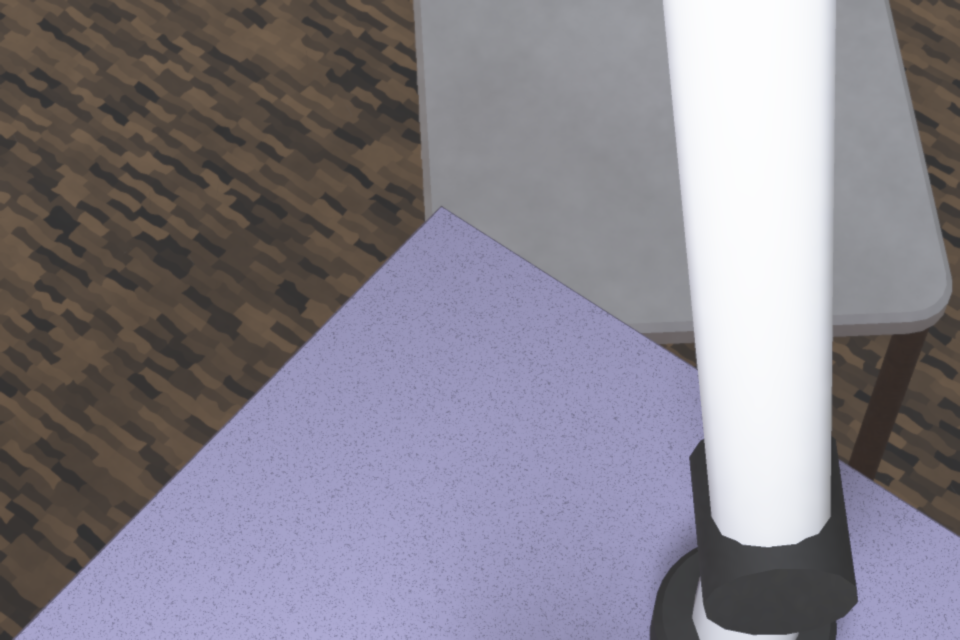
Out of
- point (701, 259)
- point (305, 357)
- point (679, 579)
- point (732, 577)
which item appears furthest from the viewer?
point (305, 357)

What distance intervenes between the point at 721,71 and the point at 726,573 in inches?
13.22

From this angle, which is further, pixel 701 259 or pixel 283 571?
pixel 283 571

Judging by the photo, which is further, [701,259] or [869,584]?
[869,584]

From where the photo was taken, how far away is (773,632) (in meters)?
0.94

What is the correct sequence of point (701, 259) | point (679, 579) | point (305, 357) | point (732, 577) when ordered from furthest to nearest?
1. point (305, 357)
2. point (679, 579)
3. point (732, 577)
4. point (701, 259)

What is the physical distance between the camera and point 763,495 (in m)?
0.85

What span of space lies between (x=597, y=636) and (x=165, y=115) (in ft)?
4.72

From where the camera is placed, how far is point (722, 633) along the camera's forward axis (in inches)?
38.76

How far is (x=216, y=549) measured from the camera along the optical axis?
3.525 ft

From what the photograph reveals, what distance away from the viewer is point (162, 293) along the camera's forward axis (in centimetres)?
222.4

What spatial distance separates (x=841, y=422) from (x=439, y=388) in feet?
3.59

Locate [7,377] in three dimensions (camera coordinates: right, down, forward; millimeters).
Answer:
(-507, 62, 2162)

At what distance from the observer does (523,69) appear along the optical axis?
180.9 centimetres

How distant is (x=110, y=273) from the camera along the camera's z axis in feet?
7.34

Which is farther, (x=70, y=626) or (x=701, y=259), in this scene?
(x=70, y=626)

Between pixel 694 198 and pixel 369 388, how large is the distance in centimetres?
46.1

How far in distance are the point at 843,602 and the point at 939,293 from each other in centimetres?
80.7

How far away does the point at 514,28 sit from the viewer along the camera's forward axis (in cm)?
183.5

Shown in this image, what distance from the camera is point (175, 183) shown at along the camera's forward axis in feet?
7.57

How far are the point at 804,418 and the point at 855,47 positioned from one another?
3.543ft

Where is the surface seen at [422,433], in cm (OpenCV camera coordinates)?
(-3.2, 6.3, 111.5)

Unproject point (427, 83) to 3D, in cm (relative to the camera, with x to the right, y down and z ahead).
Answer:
(-4.7, -21.1, 179.8)
